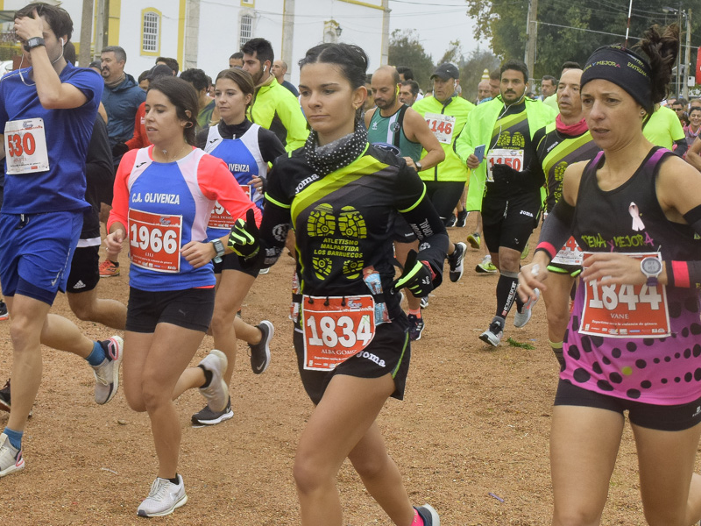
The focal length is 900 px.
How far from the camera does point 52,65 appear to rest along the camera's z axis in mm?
5243

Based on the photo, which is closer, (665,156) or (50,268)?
(665,156)

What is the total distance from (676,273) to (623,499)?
2.18 m

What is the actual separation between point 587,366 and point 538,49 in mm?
52187

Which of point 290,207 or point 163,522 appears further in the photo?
point 163,522

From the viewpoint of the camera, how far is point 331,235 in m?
3.58

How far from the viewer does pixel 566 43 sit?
50.7 meters

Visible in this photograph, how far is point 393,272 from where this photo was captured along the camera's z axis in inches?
146

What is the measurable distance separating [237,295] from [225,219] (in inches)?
21.1

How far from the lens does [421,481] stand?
16.5 feet

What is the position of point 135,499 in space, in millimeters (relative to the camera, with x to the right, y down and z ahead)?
(-1125, 1235, 4740)

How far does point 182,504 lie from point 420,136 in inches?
200

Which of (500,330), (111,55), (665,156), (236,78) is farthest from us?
(111,55)

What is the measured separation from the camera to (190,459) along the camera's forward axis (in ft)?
17.5

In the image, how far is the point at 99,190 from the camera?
8.79 metres

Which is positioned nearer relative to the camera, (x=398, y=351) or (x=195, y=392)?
(x=398, y=351)

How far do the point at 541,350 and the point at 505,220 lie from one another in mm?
1267

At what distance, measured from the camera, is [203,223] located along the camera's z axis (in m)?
4.78

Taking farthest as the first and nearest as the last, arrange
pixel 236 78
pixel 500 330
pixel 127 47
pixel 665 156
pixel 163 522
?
pixel 127 47, pixel 500 330, pixel 236 78, pixel 163 522, pixel 665 156

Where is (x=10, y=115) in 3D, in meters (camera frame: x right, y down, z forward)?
(-1.98, -0.86, 5.29)

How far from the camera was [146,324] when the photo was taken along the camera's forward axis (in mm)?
4684

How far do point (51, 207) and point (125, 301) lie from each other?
4.37m

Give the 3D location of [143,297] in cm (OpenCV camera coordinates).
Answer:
(-107, 18, 469)
